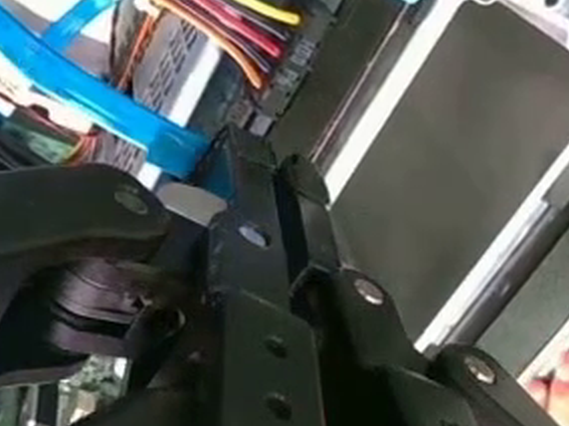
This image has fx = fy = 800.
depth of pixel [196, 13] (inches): 6
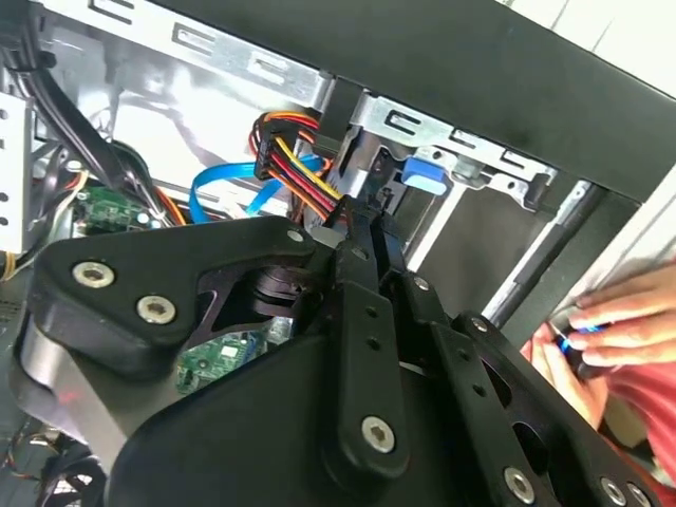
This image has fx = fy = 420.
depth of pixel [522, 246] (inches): 8
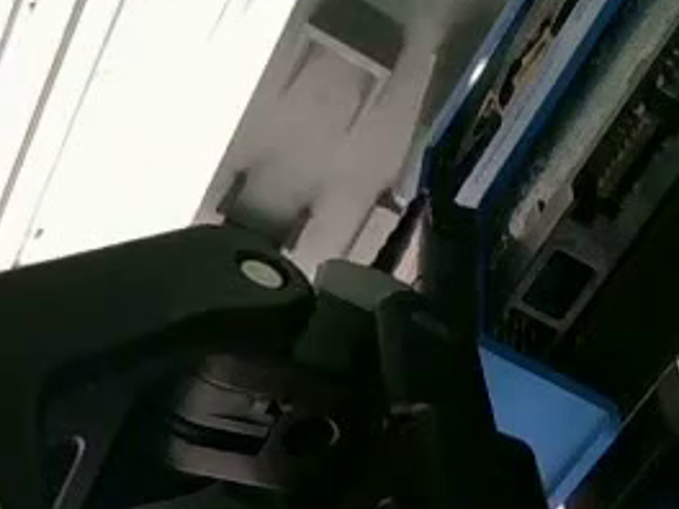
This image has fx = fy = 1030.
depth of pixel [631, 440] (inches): 5
